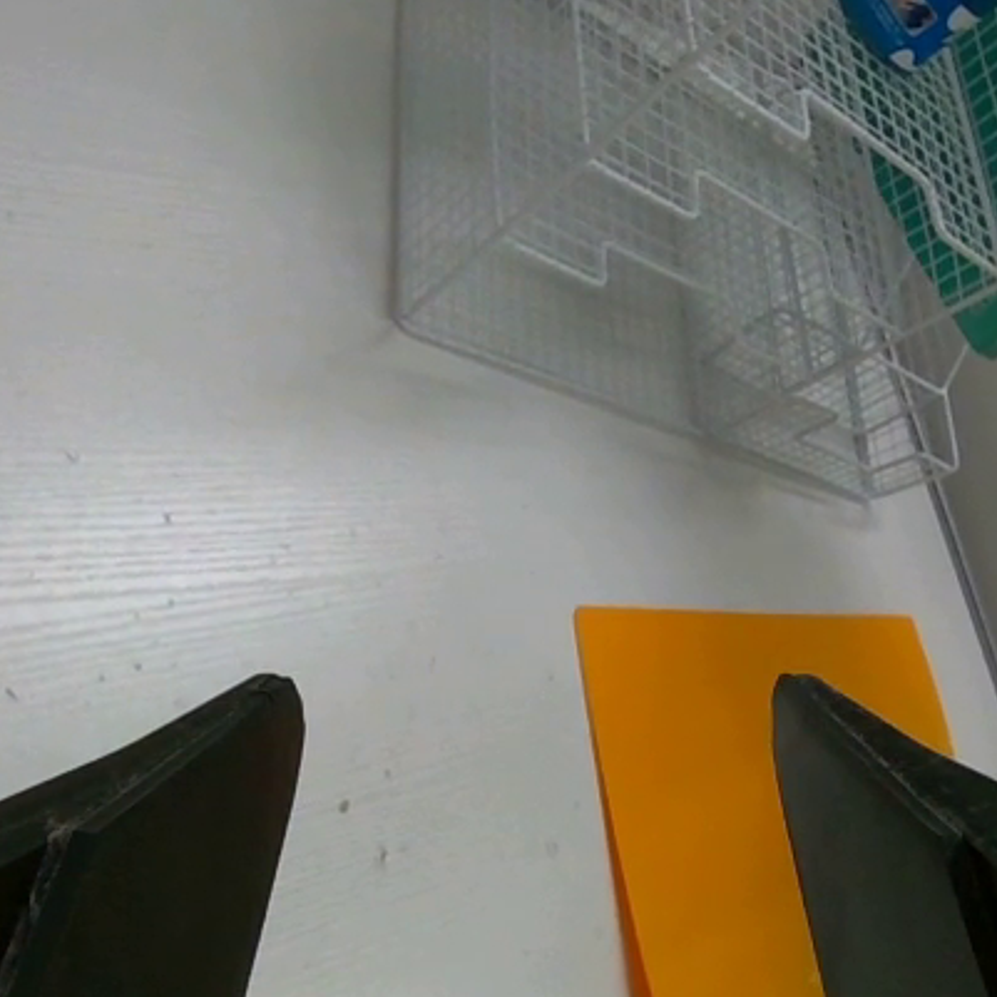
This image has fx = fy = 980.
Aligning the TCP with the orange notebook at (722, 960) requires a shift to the right.
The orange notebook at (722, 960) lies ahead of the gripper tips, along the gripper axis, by 8.4 centimetres.
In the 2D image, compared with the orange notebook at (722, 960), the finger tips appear higher.
